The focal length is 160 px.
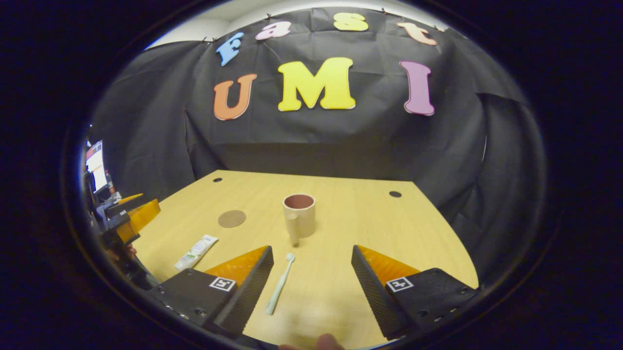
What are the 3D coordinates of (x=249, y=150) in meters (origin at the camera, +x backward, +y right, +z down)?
(-0.780, -0.343, -0.173)

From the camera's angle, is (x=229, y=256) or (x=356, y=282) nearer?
(x=356, y=282)

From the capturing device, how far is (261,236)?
352 mm

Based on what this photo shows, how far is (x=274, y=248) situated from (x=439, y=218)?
0.508 metres

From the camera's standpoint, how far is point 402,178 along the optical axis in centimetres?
65.8

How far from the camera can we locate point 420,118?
498 mm

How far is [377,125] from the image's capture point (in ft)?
1.906

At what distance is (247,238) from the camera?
1.121 feet

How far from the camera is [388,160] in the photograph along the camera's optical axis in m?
0.640

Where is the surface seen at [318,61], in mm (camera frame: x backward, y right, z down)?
(-526, 26, -619)

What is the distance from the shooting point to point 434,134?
0.505m

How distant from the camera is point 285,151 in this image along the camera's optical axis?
2.423ft

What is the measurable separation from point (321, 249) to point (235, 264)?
25.7cm

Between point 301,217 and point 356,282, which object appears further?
point 301,217

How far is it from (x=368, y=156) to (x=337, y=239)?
46.1 cm

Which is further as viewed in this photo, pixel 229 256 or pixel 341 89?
pixel 341 89

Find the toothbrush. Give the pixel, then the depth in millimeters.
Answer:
(280, 284), 216 millimeters

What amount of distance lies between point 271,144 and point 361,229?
1.975 feet
